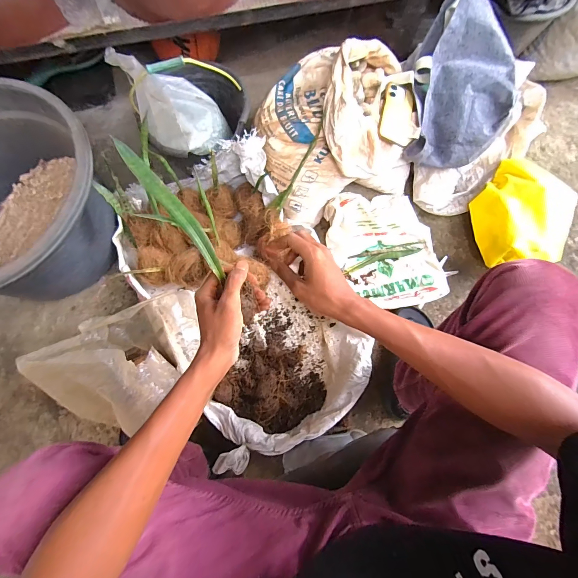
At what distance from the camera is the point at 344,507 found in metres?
0.426

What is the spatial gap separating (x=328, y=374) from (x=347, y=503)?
1.172 feet

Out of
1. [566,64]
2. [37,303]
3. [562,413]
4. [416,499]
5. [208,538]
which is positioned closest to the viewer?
[562,413]

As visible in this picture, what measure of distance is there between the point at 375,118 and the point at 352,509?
2.506 feet

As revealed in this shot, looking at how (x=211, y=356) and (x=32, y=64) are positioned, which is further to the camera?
(x=32, y=64)

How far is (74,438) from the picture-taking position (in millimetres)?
748

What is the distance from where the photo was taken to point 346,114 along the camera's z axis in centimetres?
64.9

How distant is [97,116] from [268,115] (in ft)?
1.960

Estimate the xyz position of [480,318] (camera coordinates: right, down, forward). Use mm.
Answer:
(236, 36, 378)

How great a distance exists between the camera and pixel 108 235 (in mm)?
791

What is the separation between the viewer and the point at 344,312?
373 millimetres

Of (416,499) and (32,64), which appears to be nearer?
(416,499)

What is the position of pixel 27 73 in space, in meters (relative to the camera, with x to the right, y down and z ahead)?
(-0.729, -0.599, 0.853)

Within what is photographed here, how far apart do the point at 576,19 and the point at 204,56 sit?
40.08 inches

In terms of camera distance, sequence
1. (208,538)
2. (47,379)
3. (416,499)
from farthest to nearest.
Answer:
(47,379) → (416,499) → (208,538)

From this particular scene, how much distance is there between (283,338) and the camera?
2.683ft

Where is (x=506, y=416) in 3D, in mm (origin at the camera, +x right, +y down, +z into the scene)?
(220, 129, 309)

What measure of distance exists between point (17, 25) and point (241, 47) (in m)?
0.580

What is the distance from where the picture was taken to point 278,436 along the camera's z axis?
71.0cm

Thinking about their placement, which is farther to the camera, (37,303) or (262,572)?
(37,303)

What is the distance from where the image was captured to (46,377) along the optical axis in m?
0.582

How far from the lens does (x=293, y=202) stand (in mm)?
812

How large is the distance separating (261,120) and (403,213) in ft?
1.536
